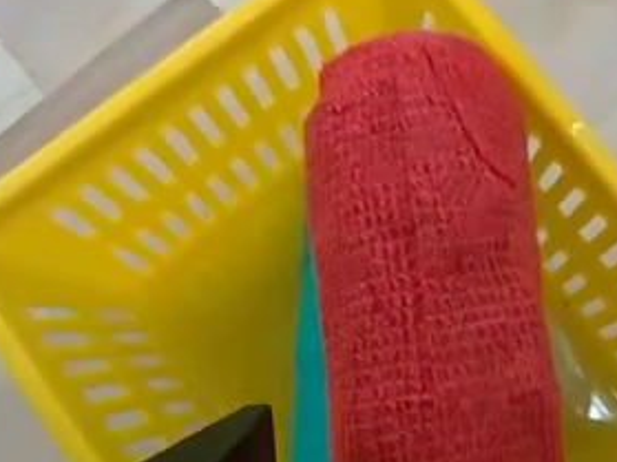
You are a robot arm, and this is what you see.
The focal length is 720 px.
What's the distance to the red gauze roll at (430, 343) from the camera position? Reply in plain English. The range from the camera to the red gauze roll at (430, 343) is 10.7 cm.
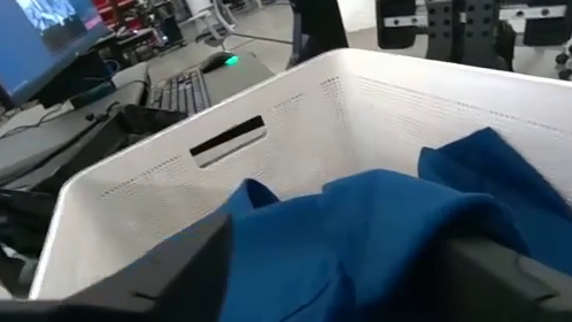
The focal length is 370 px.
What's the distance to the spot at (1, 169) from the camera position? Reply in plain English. The range from the camera to the spot at (1, 169) is 68.8 cm.
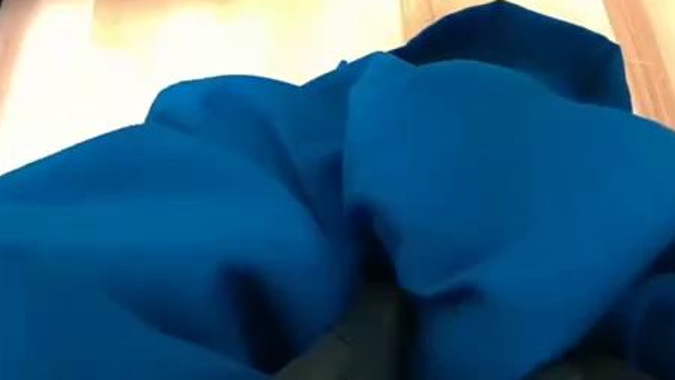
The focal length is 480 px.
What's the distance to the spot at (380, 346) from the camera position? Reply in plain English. The range from the camera to the spot at (380, 346) is 6.9 cm.
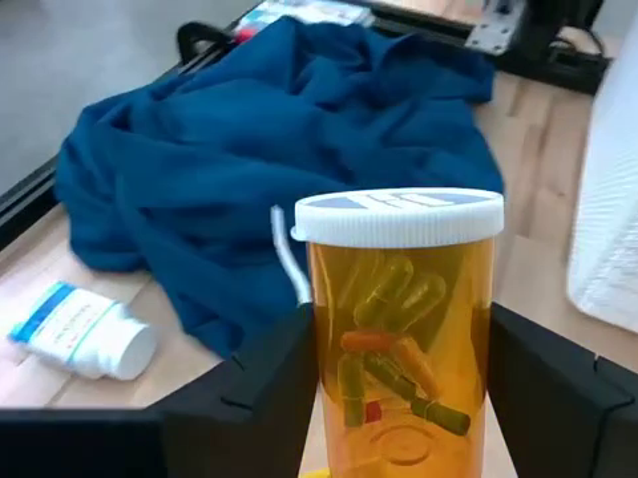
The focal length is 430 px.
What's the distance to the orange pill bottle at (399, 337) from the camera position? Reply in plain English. The range from the camera to the orange pill bottle at (399, 337) is 8.7 cm.
